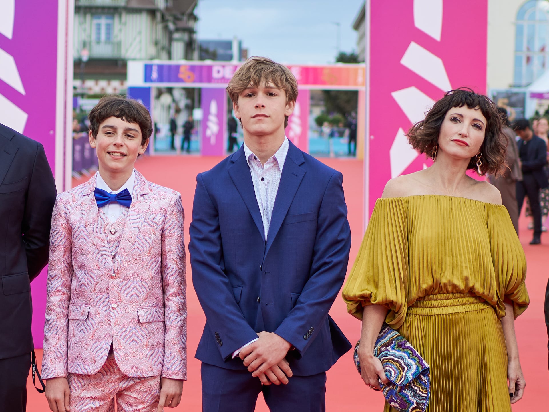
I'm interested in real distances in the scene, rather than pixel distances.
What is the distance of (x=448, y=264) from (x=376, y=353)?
1.45 ft

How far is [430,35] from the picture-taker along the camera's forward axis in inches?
189

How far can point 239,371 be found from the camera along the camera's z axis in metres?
2.31

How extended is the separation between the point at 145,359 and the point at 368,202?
2.95 metres

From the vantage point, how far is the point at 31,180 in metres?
2.47

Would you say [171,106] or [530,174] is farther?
[171,106]

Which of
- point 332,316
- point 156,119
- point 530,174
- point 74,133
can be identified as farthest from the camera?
point 156,119

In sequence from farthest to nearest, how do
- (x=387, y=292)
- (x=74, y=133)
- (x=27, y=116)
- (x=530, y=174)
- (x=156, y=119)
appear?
(x=156, y=119) → (x=74, y=133) → (x=530, y=174) → (x=27, y=116) → (x=387, y=292)

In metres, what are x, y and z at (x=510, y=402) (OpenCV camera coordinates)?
(0.94, 0.78, 2.41)

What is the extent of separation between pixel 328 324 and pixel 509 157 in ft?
21.1

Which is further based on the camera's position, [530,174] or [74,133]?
[74,133]

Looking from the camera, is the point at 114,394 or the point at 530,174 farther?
the point at 530,174

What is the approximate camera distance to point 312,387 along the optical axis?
2.33 meters

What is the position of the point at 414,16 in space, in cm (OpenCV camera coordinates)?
(110, -149, 478)

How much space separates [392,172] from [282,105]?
8.54 ft

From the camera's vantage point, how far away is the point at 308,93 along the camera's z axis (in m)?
26.9

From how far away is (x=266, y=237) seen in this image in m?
2.38

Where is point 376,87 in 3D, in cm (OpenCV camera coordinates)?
(82, -95, 487)

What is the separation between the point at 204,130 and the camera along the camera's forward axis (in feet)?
91.8

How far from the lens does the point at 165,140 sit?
117 feet

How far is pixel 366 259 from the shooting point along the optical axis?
2373 millimetres

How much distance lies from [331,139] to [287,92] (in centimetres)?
2771

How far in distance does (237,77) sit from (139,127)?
0.48 metres
